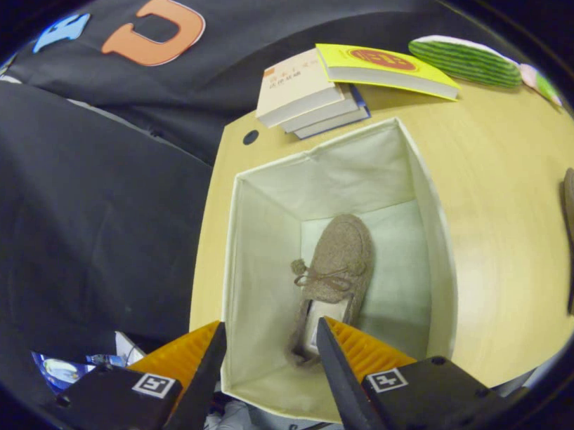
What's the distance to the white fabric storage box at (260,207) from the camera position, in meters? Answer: 0.283 m.
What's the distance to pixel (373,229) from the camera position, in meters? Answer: 0.319 m.
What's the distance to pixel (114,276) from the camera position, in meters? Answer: 0.704 m.
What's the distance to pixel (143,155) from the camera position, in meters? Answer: 0.773 m.
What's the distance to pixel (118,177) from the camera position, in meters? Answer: 0.708 m.
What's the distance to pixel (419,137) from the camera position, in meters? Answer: 0.343 m.
